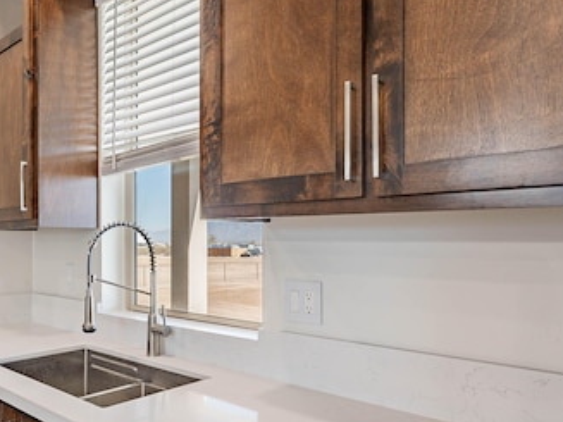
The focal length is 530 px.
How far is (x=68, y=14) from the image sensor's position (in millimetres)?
2052

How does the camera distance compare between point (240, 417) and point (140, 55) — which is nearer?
point (240, 417)

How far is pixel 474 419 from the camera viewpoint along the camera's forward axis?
1204 millimetres

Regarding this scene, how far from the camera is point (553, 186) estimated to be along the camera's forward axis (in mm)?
877

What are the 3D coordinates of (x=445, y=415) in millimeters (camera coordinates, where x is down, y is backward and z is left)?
(451, -1238, -345)

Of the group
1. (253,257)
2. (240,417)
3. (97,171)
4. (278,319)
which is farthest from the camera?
(97,171)

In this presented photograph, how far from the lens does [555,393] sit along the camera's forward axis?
1130 millimetres

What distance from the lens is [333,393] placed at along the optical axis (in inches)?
54.8

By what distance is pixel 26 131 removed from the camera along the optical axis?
6.30 ft

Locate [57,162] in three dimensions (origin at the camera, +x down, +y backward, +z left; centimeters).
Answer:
(-19, -198, 88)

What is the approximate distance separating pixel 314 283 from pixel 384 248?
21cm

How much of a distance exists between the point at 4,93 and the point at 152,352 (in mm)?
1255

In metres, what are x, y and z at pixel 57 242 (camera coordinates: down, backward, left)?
(0.15, -2.37, 1.06)

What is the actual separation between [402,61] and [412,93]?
0.06 meters

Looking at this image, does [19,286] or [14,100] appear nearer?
[14,100]

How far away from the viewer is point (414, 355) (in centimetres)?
129

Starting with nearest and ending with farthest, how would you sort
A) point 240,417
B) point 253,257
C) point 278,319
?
1. point 240,417
2. point 278,319
3. point 253,257

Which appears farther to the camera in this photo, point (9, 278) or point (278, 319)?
point (9, 278)

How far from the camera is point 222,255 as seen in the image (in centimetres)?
193

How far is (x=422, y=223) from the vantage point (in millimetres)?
1311

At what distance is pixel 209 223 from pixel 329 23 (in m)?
1.03

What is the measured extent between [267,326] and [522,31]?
96cm

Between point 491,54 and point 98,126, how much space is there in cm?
165
